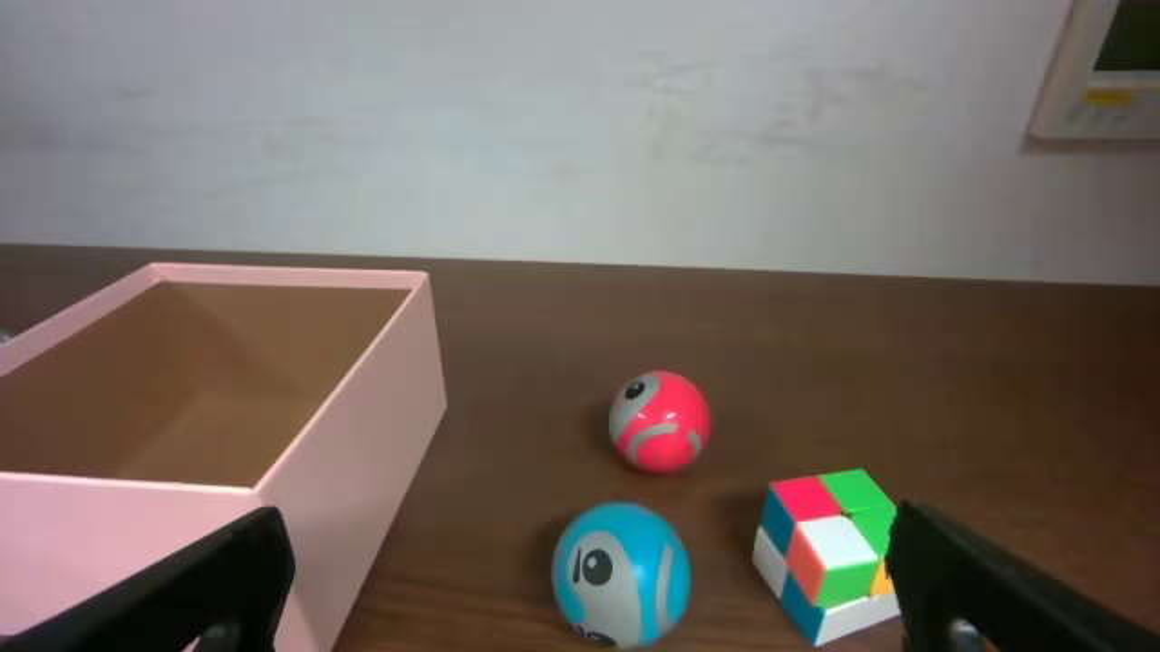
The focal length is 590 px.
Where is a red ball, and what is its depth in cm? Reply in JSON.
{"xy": [660, 421], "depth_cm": 32.7}
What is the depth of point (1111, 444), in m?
0.374
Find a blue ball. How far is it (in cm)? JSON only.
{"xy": [618, 571], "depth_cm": 23.2}
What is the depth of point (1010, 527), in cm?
31.5
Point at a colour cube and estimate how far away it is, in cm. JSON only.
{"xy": [832, 551], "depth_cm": 24.2}
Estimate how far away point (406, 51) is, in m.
0.559
